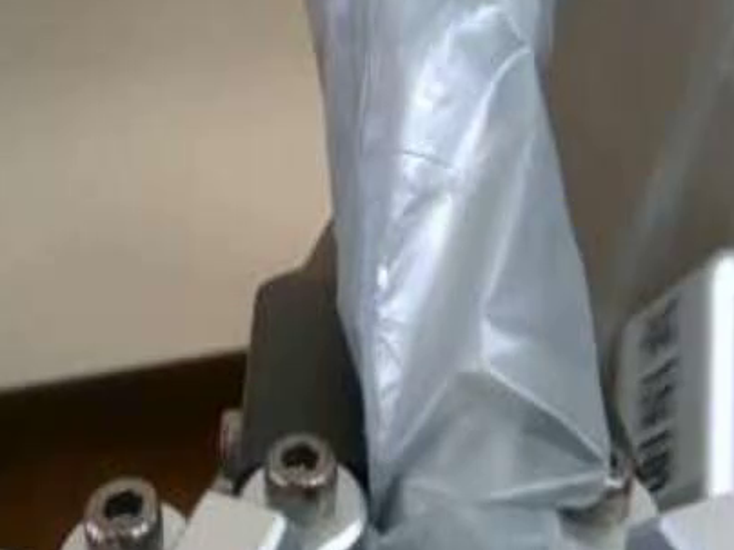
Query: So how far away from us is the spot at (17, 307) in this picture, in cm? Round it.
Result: 34 centimetres
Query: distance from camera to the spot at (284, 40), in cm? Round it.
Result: 32 centimetres
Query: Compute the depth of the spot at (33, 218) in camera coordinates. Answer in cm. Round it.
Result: 32 centimetres
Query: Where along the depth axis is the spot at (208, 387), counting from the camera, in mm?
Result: 675 millimetres
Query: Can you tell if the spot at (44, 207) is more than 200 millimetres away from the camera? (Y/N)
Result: Y
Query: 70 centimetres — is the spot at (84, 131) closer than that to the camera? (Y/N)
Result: Y
